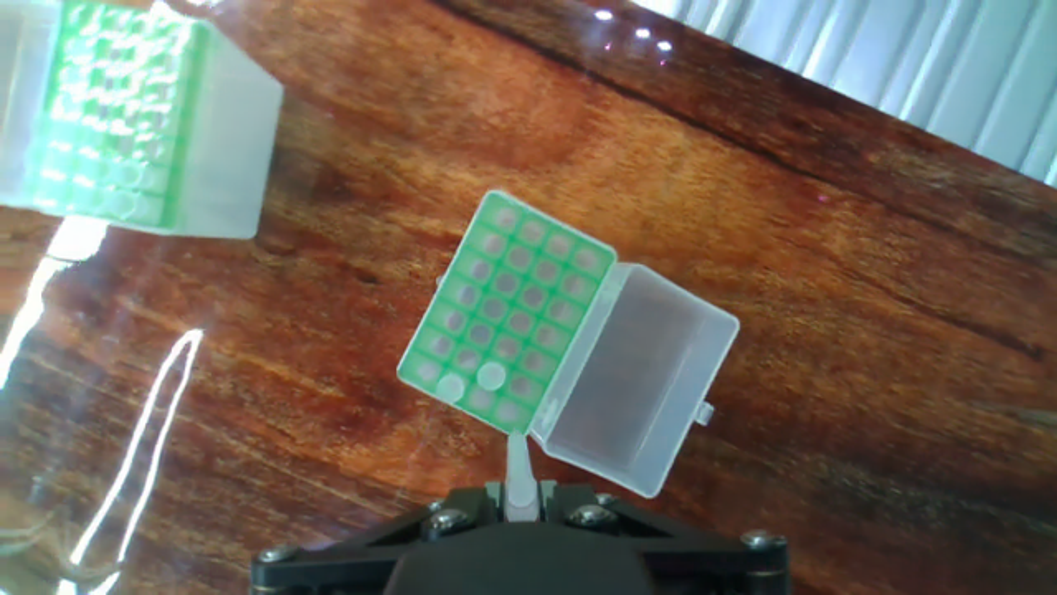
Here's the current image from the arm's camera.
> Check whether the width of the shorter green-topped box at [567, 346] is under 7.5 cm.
No
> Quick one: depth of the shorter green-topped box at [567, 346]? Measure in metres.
0.434 m
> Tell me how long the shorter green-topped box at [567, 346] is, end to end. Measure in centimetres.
18.9 cm
